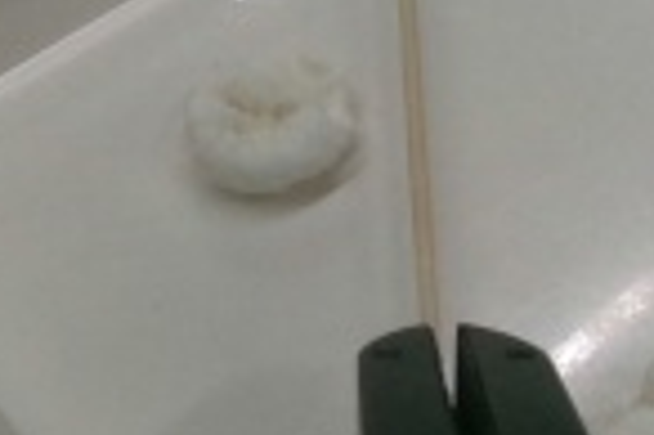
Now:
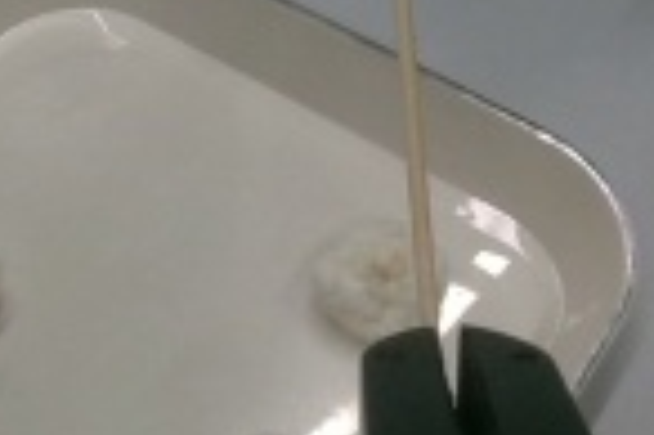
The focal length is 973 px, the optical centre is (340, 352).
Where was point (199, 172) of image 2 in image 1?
[601, 39]
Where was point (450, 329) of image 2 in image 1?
out of view
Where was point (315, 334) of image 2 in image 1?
out of view
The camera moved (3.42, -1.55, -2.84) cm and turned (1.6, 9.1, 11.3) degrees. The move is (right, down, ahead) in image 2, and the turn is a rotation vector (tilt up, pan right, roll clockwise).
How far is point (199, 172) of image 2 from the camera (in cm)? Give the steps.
In image 1: (601, 39)
Lens distortion: small
Without the rotation = (601, 39) rotated by (-1.6, -9.1, -11.3) degrees = (379, 47)
Shift in x = 379 - 199 = 180 px
Pixels from centre = 379 - 340 = 39 px
Depth = (focal length * move right - pixels from centre * move ahead) / shift = (973 * 3.42 - 39 * (-2.84)) / 180 = (3327.66 - (-110.76)) / 180 = 3438.42 / 180 = 19.1 cm
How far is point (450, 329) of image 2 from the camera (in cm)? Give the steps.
In image 1: out of view, so can't triangulate
Depth ≈ 17.3 cm
